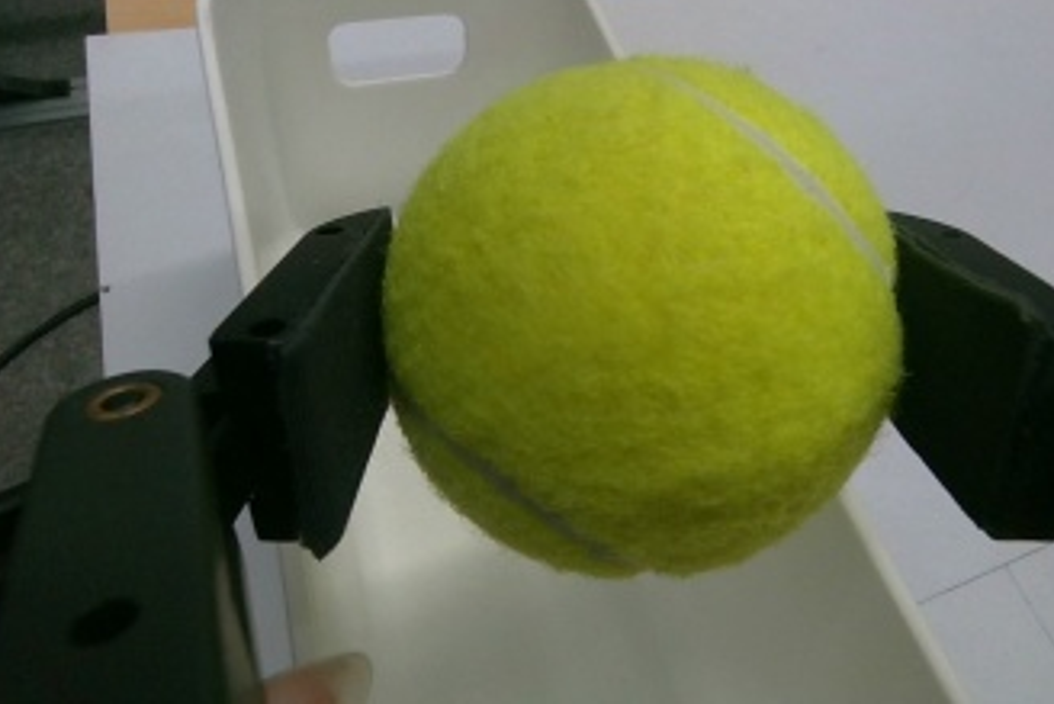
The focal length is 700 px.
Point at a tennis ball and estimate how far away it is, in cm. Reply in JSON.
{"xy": [637, 310], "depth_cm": 7.6}
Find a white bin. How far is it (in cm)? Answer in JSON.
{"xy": [795, 628], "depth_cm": 14.5}
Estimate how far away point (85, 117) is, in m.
1.100
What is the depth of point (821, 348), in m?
0.080
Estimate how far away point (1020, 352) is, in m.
0.077
